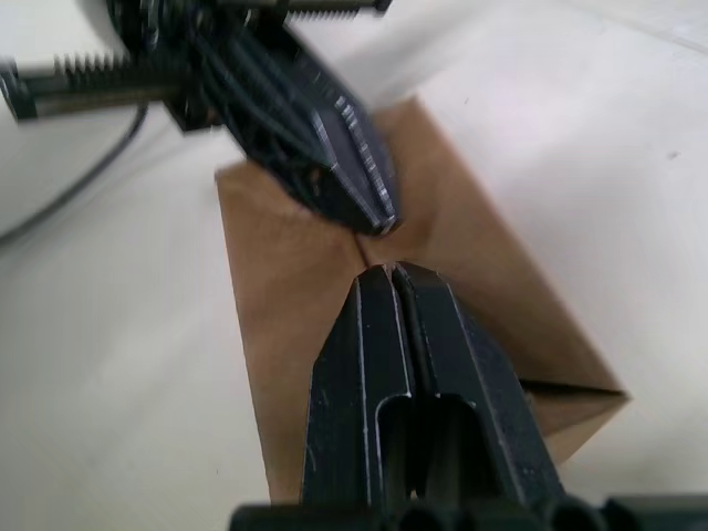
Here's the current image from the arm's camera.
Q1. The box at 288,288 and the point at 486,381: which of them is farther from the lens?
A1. The box at 288,288.

